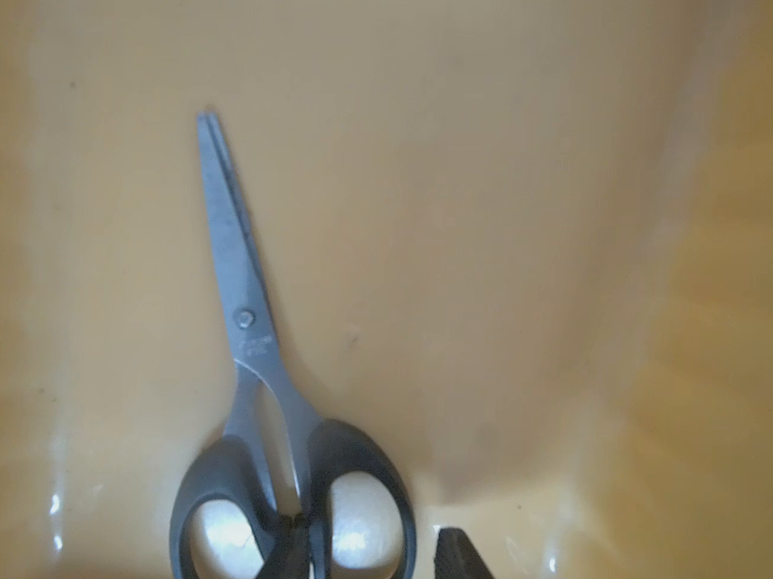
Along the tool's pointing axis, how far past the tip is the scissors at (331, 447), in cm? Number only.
1.5
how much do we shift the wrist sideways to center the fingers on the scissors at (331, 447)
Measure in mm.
left 11
